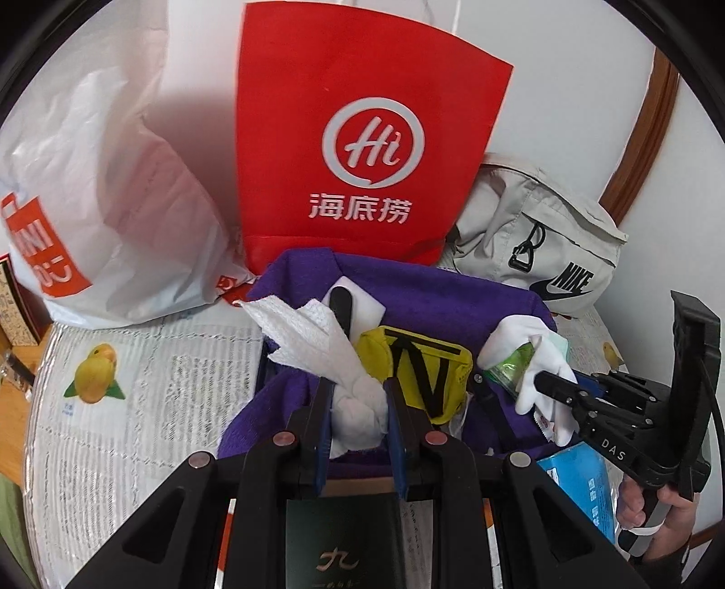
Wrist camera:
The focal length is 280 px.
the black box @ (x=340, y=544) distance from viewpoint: 10.9 cm
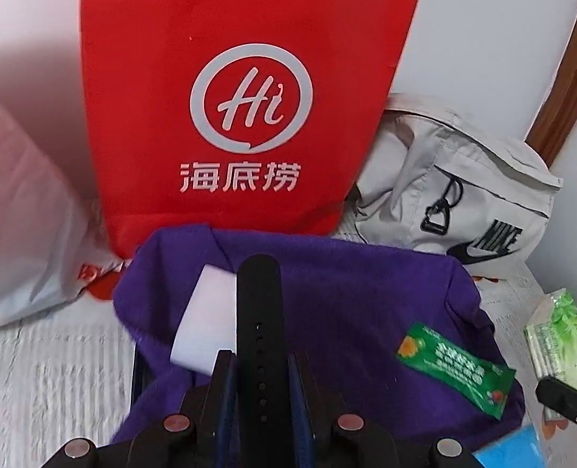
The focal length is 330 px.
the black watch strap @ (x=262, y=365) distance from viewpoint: 11.3 cm
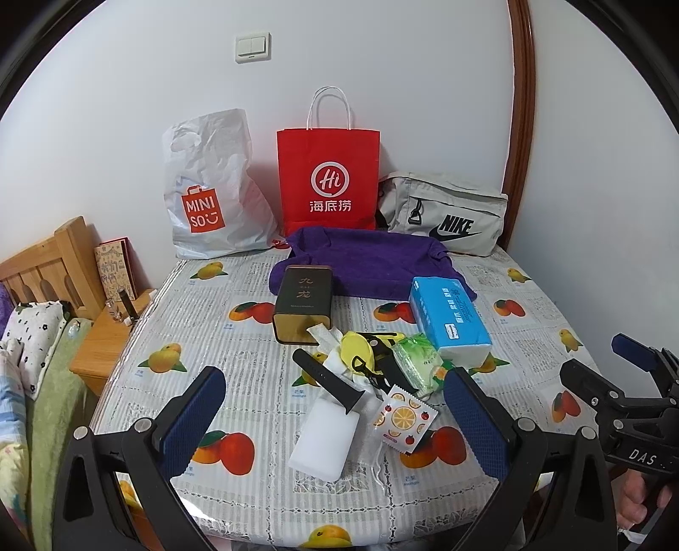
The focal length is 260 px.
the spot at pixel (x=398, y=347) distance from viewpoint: 30.4 cm
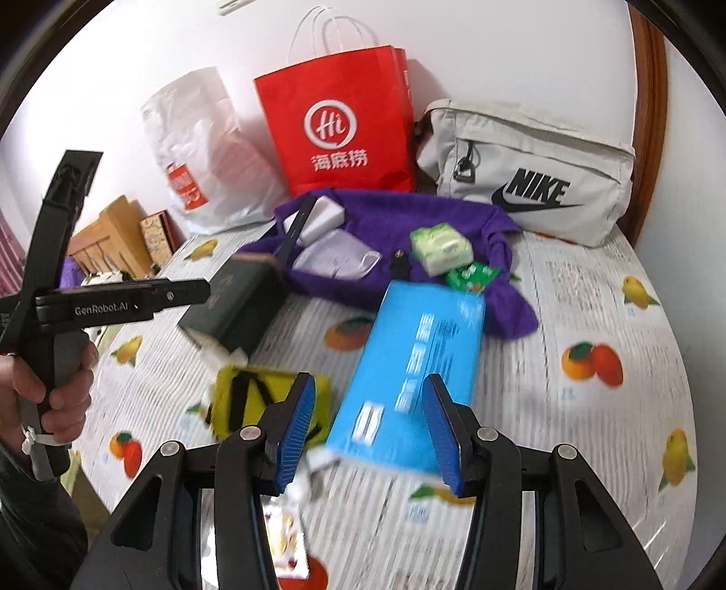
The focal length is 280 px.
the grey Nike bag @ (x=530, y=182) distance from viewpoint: 30.8 cm
